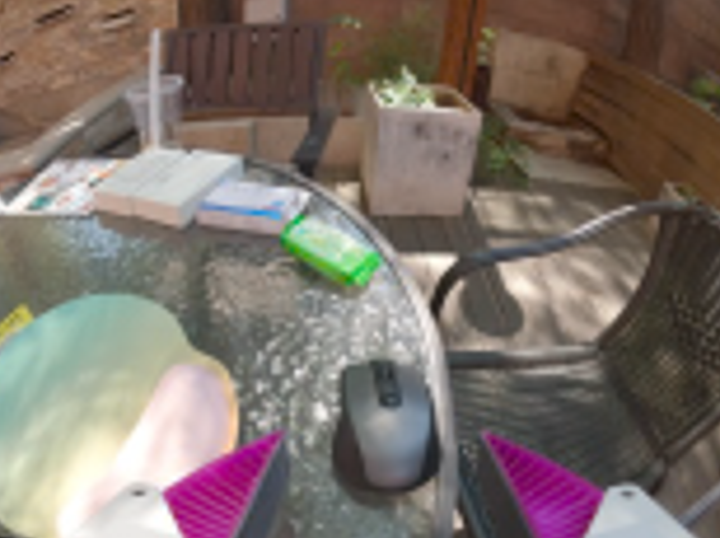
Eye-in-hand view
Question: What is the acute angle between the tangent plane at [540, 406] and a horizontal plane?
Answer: roughly 0°

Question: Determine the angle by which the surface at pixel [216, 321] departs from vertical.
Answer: roughly 90°

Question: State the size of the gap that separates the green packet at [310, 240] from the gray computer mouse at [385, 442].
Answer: roughly 10cm

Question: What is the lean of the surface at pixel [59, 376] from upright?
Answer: roughly 89°

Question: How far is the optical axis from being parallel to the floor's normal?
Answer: roughly 50°

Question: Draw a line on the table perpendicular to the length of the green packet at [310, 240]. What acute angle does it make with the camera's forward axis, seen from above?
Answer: roughly 37°

